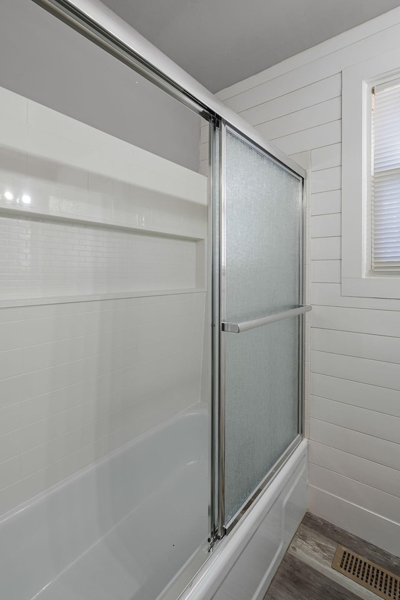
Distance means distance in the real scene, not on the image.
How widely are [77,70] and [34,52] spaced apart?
20 cm

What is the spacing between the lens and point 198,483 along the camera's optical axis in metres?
1.85

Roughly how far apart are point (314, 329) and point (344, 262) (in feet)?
1.21

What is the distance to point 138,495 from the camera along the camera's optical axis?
167 cm

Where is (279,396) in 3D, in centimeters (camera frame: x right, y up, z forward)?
(37, -45, 152)

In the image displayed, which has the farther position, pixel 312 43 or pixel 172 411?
pixel 172 411

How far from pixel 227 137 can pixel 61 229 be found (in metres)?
0.81

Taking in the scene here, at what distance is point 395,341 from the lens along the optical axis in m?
1.45

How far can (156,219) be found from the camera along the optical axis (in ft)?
6.10

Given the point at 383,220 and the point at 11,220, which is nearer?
the point at 11,220

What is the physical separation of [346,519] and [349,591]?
0.34 m

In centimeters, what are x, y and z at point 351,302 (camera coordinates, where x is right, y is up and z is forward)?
(73, -1, 156)

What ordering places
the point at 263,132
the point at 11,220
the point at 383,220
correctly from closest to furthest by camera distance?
the point at 11,220
the point at 383,220
the point at 263,132

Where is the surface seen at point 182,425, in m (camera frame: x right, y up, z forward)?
(-0.11, -0.79, 2.05)

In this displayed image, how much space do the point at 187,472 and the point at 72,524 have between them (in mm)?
726

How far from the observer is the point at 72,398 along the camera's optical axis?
1.47 meters

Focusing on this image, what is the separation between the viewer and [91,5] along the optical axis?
2.16 feet

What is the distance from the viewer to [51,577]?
1258 mm

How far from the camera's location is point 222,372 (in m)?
1.09

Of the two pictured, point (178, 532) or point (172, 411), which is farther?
point (172, 411)

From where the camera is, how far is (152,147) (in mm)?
1859

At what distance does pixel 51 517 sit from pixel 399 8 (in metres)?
2.59

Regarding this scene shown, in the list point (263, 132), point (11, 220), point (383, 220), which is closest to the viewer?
point (11, 220)
